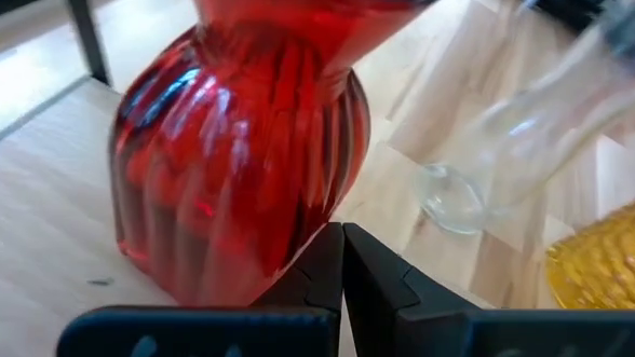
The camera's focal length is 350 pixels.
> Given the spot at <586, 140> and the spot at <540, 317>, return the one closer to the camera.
The spot at <540, 317>.
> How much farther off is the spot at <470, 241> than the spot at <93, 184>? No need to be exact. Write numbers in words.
Ten centimetres.
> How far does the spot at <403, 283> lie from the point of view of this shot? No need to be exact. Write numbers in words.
Seven centimetres.
